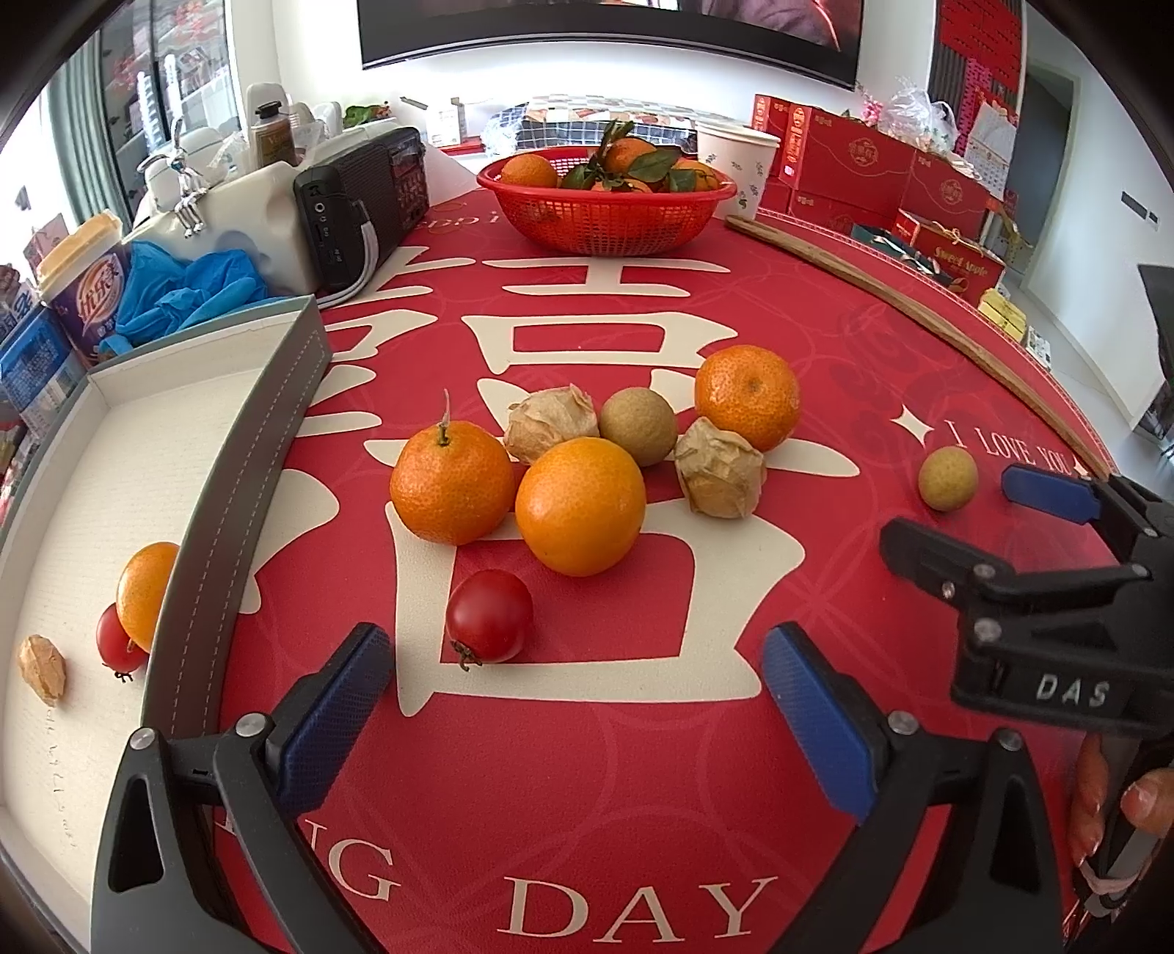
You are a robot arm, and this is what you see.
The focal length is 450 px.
<question>Which object would measure longer with a ruler, the cherry tomato at (491, 607) or the tangerine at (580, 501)?</question>
<answer>The tangerine.</answer>
<question>Hey, how would you shift the tangerine at (580, 501) so it ends up where the cherry tomato at (491, 607) is? Use the camera's left/right, up/down and forward/back.</question>
<answer>2.1 centimetres left, 2.5 centimetres down, 0.5 centimetres back.</answer>
